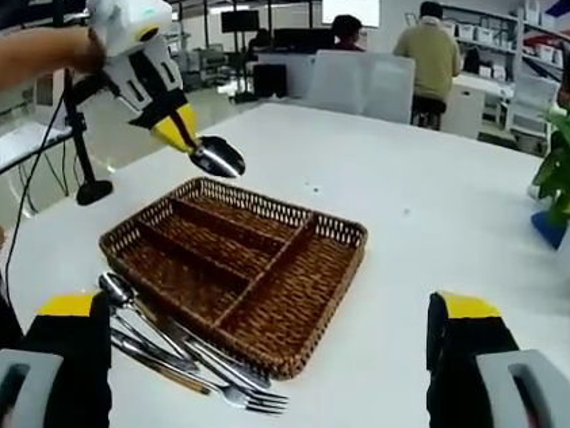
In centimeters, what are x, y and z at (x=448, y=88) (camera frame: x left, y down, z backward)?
(-135.8, -95.6, -189.4)

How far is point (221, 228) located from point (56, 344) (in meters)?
0.42

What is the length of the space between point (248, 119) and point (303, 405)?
1.02 meters

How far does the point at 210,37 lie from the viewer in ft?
15.74

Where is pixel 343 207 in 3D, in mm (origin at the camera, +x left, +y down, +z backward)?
(-118, -11, -576)

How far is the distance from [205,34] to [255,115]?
4871 mm

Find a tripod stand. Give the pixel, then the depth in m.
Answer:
(85, 165), 0.749 m

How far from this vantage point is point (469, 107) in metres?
2.25

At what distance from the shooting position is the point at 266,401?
26.2 centimetres

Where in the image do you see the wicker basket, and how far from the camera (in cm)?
(318,276), 41.5 cm

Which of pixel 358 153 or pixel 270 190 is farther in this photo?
pixel 358 153

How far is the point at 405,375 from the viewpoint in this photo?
0.28 meters

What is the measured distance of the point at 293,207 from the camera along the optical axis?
0.48m

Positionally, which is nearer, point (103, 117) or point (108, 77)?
point (108, 77)

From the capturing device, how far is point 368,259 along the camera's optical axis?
17.78 inches

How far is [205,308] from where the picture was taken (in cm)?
36.2

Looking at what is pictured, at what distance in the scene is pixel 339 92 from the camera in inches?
45.16

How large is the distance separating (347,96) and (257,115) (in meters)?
0.40

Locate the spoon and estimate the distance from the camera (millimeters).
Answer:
[217, 157], 289 millimeters

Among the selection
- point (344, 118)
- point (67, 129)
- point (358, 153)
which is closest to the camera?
point (67, 129)
